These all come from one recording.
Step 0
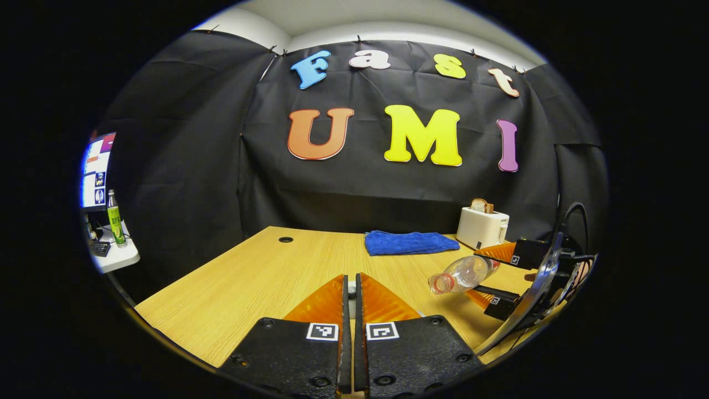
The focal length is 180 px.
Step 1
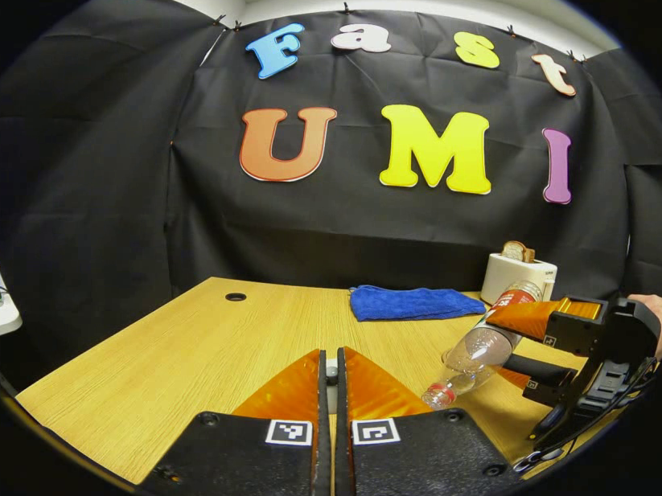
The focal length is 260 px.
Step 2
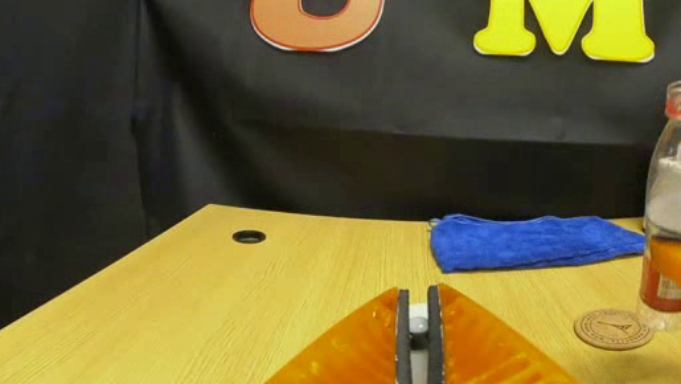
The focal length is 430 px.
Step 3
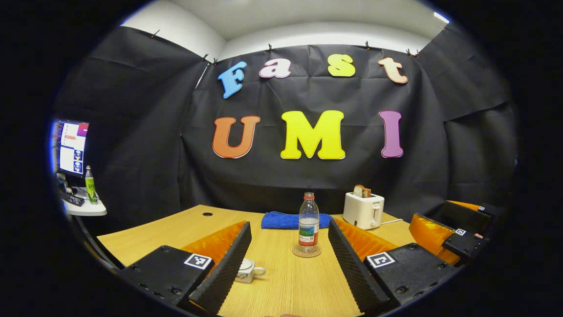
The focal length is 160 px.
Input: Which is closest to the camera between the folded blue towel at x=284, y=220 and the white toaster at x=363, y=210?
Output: That would be the white toaster.
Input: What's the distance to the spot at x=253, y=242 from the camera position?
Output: The spot at x=253, y=242 sits about 0.431 m away.
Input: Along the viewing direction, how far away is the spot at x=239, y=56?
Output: Maybe 0.975 m.
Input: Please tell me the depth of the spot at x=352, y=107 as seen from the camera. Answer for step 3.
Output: Depth: 0.714 m.
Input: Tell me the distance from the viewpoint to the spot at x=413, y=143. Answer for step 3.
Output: It's about 0.588 m away.
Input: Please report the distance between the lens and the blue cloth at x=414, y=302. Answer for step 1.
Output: Close to 0.550 m.
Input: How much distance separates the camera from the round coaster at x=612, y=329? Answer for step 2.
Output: Around 0.343 m.
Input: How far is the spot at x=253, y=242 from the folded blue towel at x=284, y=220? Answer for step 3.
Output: 0.212 m
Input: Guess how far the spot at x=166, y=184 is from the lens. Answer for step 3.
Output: 0.714 m from the camera.
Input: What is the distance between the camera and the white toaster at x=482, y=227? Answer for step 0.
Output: The white toaster at x=482, y=227 sits about 0.462 m away.
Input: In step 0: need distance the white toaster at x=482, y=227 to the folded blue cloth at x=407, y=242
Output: Around 0.272 m.
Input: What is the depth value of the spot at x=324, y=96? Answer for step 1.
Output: 0.650 m from the camera.
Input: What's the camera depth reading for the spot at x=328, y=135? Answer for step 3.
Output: About 0.731 m.
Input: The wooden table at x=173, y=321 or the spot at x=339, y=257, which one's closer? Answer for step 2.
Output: The wooden table at x=173, y=321 is in front.
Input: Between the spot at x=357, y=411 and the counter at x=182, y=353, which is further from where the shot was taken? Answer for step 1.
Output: The counter at x=182, y=353 is further.
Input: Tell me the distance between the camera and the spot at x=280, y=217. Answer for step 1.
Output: Maybe 0.666 m.
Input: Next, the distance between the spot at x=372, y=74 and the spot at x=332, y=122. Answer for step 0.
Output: roughly 0.359 m
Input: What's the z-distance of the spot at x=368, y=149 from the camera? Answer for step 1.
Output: Estimated at 0.643 m.
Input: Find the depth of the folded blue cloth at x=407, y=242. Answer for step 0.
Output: It's about 0.541 m away.
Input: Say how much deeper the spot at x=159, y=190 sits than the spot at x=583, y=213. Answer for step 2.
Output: That's about 0.154 m.
